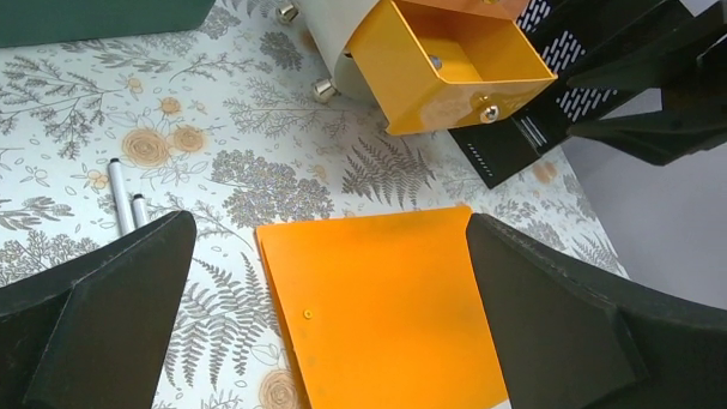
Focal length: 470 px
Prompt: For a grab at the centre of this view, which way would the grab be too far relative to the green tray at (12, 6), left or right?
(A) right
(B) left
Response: A

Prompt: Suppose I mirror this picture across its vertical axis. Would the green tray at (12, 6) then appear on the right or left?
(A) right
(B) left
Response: A

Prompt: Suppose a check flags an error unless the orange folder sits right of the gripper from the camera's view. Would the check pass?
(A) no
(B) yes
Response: B

